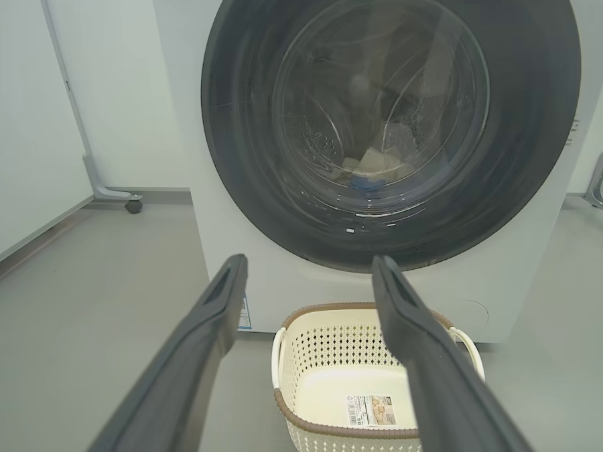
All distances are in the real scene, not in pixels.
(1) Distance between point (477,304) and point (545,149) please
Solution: Around 31.5cm.
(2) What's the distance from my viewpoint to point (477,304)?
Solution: Roughly 60.4cm.
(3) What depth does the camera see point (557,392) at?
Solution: 57.9cm.
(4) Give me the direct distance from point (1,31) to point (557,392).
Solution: It comes to 164.6cm.
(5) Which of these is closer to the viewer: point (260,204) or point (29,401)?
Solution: Pretty sure it's point (260,204).
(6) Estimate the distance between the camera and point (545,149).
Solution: It's about 40.7cm away.
